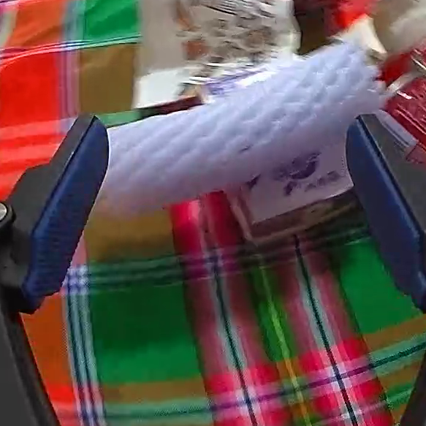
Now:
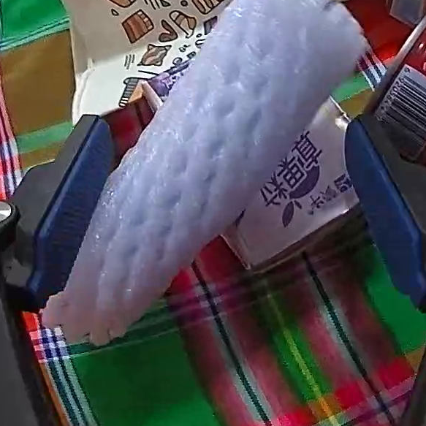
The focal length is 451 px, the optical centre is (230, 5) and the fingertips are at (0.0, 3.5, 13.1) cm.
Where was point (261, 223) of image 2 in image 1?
[269, 193]
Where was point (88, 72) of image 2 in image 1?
[148, 76]
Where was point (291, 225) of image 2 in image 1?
[289, 197]
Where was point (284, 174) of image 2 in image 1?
[290, 165]
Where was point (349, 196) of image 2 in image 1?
[339, 185]
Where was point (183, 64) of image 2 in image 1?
[229, 81]
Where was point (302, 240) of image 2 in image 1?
[293, 213]
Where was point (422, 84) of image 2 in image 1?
[393, 127]
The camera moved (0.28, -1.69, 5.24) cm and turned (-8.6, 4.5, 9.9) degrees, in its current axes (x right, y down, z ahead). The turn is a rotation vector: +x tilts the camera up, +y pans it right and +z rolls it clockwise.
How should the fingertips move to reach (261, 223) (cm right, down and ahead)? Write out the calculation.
Match in image 1: (269, 193)
Lens distortion: large, but it mostly cancels out here
With the camera's turn undone = (269, 193) rotated by (8.6, -4.5, -9.9) degrees = (257, 111)
Parallax in y = 111 - 223 = -112 px
Pixels from centre = 111 - 5 = 106 px
Depth = (focal length × move down - pixels from centre × move ahead) / parallax = (451 × (-1.69) - 106 × 5.24) / (-112) = (-762.19 - 555.44) / (-112) = -1317.63 / (-112) = 11.8 cm
Right of the camera ≈ 0.9 cm
Down from the camera ≈ 6.2 cm
Offset = (right, down, depth) - fingertips = (0.9, 6.2, 11.8) - (0.0, 3.5, 13.1) = (0.9, 2.7, -1.3) cm
Between the fingers? no
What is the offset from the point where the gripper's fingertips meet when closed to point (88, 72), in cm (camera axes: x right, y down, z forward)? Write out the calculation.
Match in image 1: (148, 76)
Lens distortion: small
With the camera's turn undone = (148, 76) rotated by (8.6, -4.5, -9.9) degrees = (120, 25)
Parallax in y = 25 - 72 = -47 px
Pixels from centre = 25 - 5 = 20 px
Depth = (focal length × move down - pixels from centre × move ahead) / parallax = (451 × (-1.69) - 20 × 5.24) / (-47) = (-762.19 - 104.8) / (-47) = -866.99 / (-47) = 18.4 cm
Right of the camera ≈ -6.0 cm
Down from the camera ≈ 2.9 cm
Offset = (right, down, depth) - fingertips = (-6.0, 2.9, 18.4) - (0.0, 3.5, 13.1) = (-6.0, -0.6, 5.3) cm
Between the fingers? no
